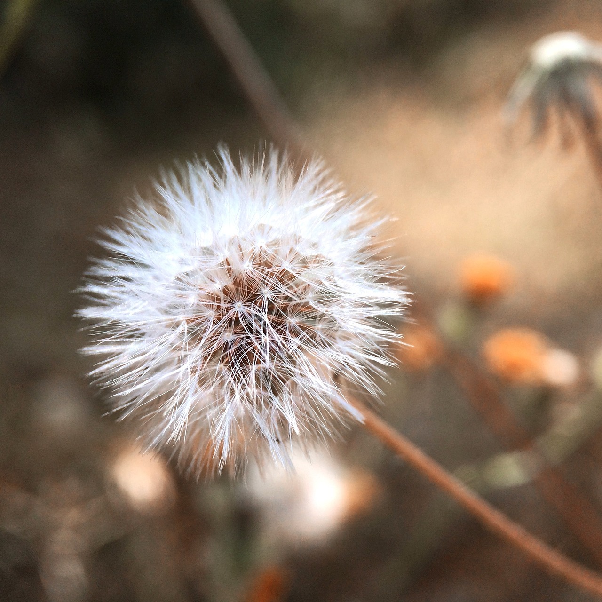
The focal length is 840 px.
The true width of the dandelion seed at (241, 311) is 3.5 centimetres.
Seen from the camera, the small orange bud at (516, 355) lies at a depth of 12.5 centimetres.
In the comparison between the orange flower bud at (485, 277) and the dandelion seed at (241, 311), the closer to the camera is the dandelion seed.
